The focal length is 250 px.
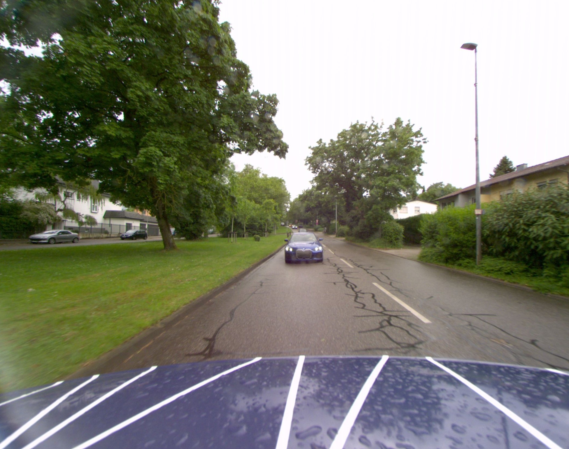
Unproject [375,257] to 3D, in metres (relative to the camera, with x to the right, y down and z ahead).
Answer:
(5.63, 2.04, 14.65)

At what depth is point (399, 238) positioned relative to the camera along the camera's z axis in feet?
65.1

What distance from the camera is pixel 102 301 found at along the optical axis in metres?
5.51

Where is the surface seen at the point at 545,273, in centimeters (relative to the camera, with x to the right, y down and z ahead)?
(739, 138, 635)

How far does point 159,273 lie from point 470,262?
39.0 ft

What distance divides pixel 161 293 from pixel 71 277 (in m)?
3.59

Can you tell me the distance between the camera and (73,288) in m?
6.56

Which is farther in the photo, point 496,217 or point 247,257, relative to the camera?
point 247,257

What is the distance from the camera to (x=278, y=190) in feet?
201

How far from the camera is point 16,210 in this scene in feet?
88.7

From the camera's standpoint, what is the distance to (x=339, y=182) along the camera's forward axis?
29.1 m

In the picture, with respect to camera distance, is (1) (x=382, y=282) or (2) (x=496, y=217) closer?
(1) (x=382, y=282)

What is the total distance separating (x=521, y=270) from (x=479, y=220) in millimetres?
2299

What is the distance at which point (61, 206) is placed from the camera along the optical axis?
3820 cm

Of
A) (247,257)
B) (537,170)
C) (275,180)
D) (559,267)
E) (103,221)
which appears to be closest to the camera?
(559,267)

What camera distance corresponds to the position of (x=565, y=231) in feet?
18.7

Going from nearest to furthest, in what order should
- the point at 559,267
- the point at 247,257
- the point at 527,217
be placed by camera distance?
the point at 559,267
the point at 527,217
the point at 247,257

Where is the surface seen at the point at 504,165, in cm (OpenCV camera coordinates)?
(4255, -1133, 4465)

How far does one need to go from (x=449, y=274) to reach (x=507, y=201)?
3439 mm

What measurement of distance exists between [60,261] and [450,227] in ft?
53.9

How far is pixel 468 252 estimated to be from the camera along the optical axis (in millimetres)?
9207

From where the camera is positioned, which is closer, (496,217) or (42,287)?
(42,287)

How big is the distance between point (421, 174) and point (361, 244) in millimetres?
8738
